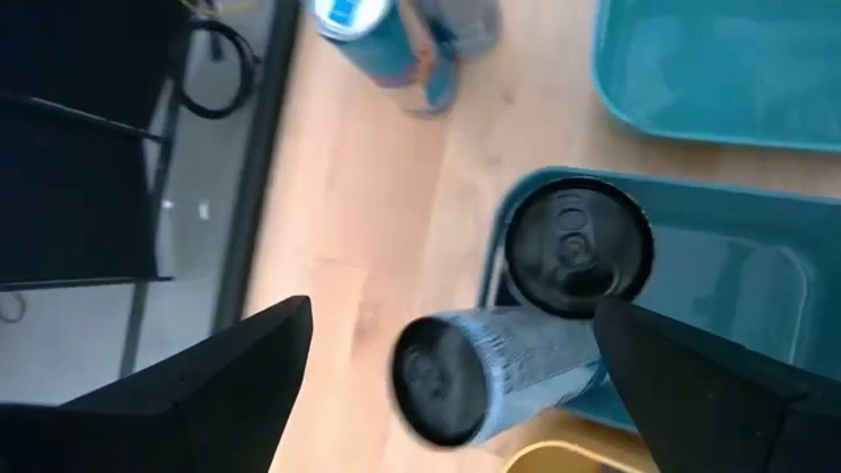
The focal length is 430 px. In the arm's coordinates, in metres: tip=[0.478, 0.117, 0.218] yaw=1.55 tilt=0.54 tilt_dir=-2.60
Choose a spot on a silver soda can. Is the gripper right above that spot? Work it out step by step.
Silver soda can: at (489, 363)
Where the gripper would land: (507, 301)
Gap right in the image ~ -0.004 m
Gap up in the image ~ -0.022 m
Image right, in the arm's axes = (cos(yaw), sin(yaw)) = (cos(1.55), sin(1.55)) = (0.021, 1.000)
Image up, in the arm's axes = (-sin(yaw), cos(yaw)) = (-1.000, 0.021)
Move = gap right * image right + gap up * image up = -0.004 * (0.021, 1.000) + (-0.022) * (-1.000, 0.021) = (0.022, -0.004) m
Goal = tip + move = (0.478, 0.117) + (0.022, -0.004) = (0.500, 0.113) m
Length of the move = sqrt(0.022**2 + (-0.004)**2) = 0.022 m
Lined up (within 0.02 m)? 0.022 >= 0.02, so no
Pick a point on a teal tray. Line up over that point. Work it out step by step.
Teal tray: at (745, 273)
Where the gripper would land: (507, 301)
Gap right in the image ~ 0.136 m
Gap up in the image ~ 0.013 m
Image right, in the arm's axes = (cos(yaw), sin(yaw)) = (cos(1.55), sin(1.55)) = (0.021, 1.000)
Image up, in the arm's axes = (-sin(yaw), cos(yaw)) = (-1.000, 0.021)
Move = gap right * image right + gap up * image up = 0.136 * (0.021, 1.000) + 0.013 * (-1.000, 0.021) = (-0.010, 0.136) m
Goal = tip + move = (0.478, 0.117) + (-0.010, 0.136) = (0.468, 0.253) m
Length of the move = sqrt((-0.010)**2 + 0.136**2) = 0.136 m
Lined up before moving (within 0.02 m)? 0.136 >= 0.02, so no
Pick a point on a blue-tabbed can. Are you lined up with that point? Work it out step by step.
Blue-tabbed can: at (375, 28)
Where the gripper would land: (507, 301)
Gap right in the image ~ -0.063 m
Gap up in the image ~ 0.140 m
Image right, in the arm's axes = (cos(yaw), sin(yaw)) = (cos(1.55), sin(1.55)) = (0.021, 1.000)
Image up, in the arm's axes = (-sin(yaw), cos(yaw)) = (-1.000, 0.021)
Move = gap right * image right + gap up * image up = -0.063 * (0.021, 1.000) + 0.140 * (-1.000, 0.021) = (-0.141, -0.060) m
Goal = tip + move = (0.478, 0.117) + (-0.141, -0.060) = (0.337, 0.057) m
Length of the move = sqrt((-0.141)**2 + (-0.060)**2) = 0.153 m
Lined up (within 0.02 m)? 0.153 >= 0.02, so no
